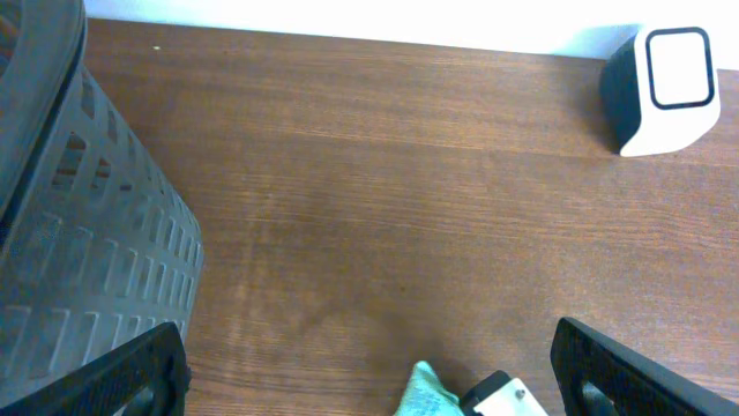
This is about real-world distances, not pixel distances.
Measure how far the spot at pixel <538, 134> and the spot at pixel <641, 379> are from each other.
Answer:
0.433 m.
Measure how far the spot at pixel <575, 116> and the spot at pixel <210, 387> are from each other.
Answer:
0.505 m.
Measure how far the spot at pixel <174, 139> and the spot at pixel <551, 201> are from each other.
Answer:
0.437 m.
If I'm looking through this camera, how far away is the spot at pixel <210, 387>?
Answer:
0.347 m.
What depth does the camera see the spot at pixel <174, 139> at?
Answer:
0.431 m.
